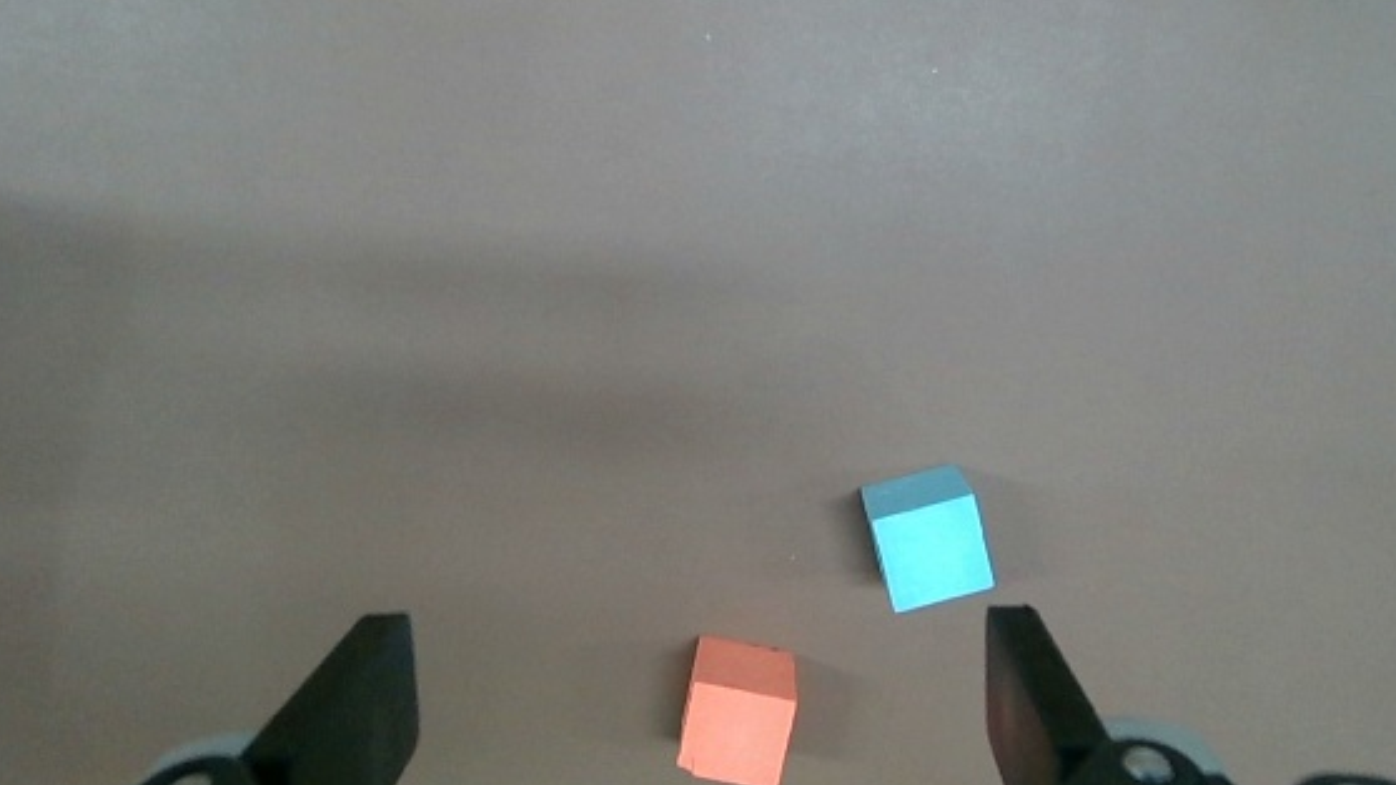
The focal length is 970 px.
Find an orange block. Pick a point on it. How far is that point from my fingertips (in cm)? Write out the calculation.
Where the fingertips would meet: at (704, 620), depth ≈ 16.4 cm
Orange block: at (740, 716), depth ≈ 57.0 cm
Ahead = object depth − fingertip depth = 57.0 − 16.4 = 40.6 cm
Right of the fingertips ≈ -0.5 cm
Down from the fingertips ≈ 20.5 cm
Total distance = √(ahead² + right² + down²) = √(40.6² + (-0.5)² + 20.5²) = 45.5 cm
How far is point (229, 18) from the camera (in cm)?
56.7
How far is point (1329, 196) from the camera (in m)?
0.595
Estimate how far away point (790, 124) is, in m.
0.583
